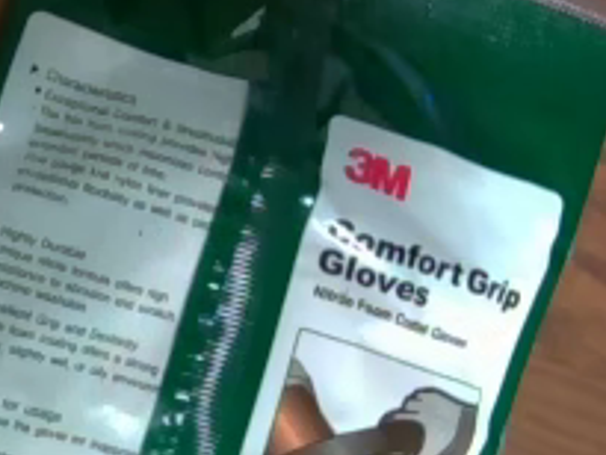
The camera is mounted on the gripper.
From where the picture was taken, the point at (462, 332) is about 23 cm away.
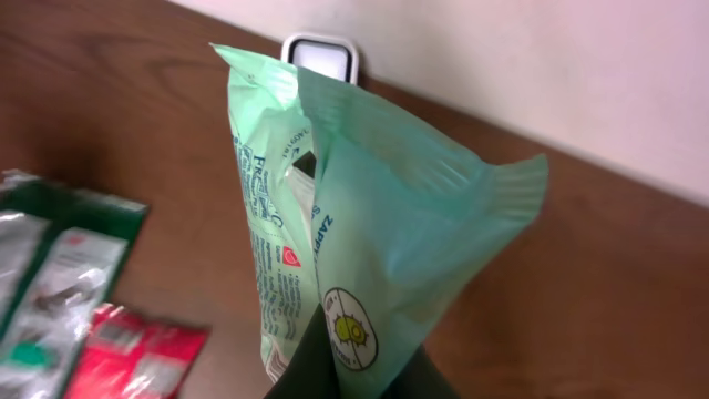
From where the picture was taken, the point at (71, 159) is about 41 cm away.
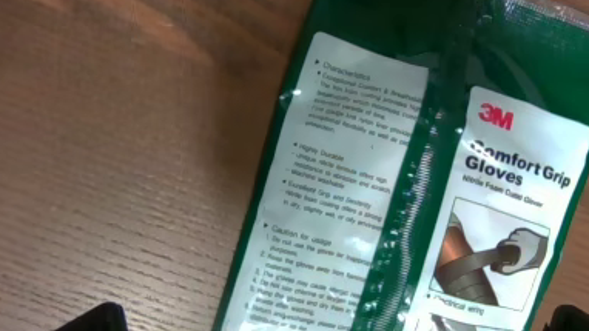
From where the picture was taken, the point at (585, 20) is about 21 cm away.
